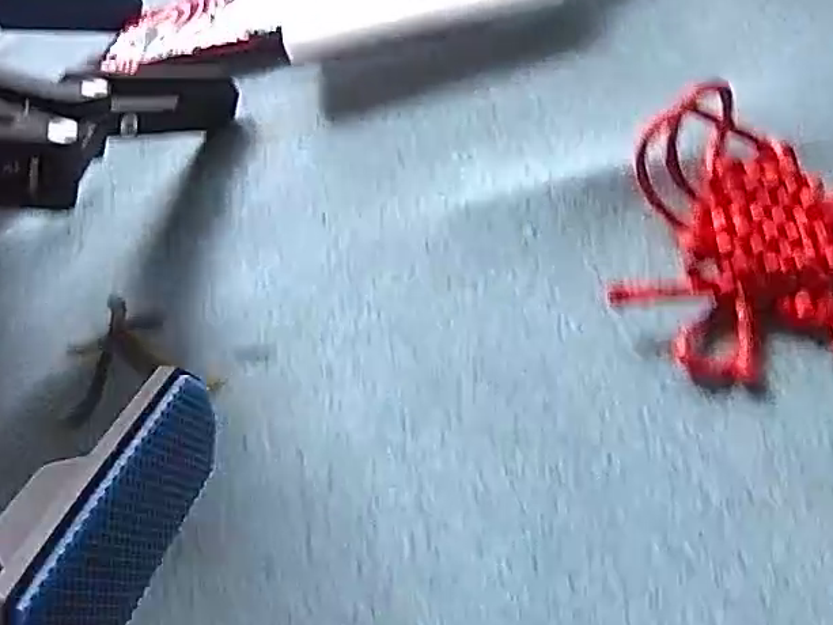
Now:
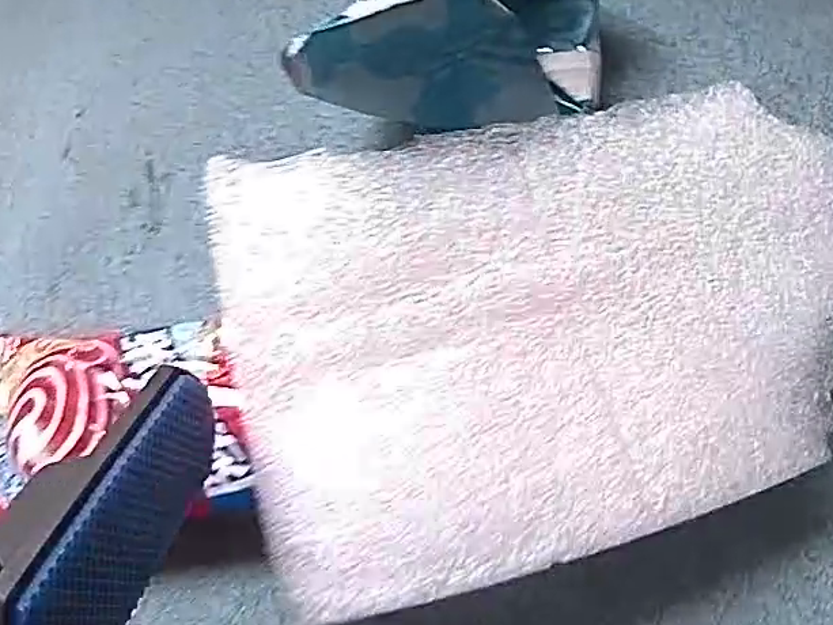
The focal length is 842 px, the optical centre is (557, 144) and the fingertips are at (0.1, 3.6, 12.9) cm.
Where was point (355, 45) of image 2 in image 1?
out of view
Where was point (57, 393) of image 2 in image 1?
[184, 12]
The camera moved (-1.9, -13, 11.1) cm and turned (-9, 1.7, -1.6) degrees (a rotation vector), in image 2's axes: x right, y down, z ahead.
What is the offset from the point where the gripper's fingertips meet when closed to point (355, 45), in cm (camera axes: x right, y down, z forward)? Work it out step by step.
Match in image 1: out of view, so can't triangulate
Depth ≈ 13.9 cm
Right of the camera = (x − centre x) × depth / focal length = (355 − 557) × 13.9 / 842 = -3.3 cm
Down from the camera = (y − centre y) × depth / focal length = (45 − 144) × 13.9 / 842 = -1.6 cm
Offset = (right, down, depth) − fingertips = (-3.3, -1.6, 13.9) − (0.1, 3.6, 12.9) = (-3.4, -5.2, 1.0) cm
Between the fingers? no
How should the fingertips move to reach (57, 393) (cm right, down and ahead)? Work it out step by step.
Match in image 1: (184, 12)
Lens distortion: too large to triangulate
Depth ≈ 12.2 cm
Right of the camera ≈ -8.6 cm
Down from the camera ≈ 4.3 cm
Offset = (right, down, depth) − fingertips = (-8.6, 4.3, 12.2) − (0.1, 3.6, 12.9) = (-8.7, 0.7, -0.7) cm
Between the fingers? no
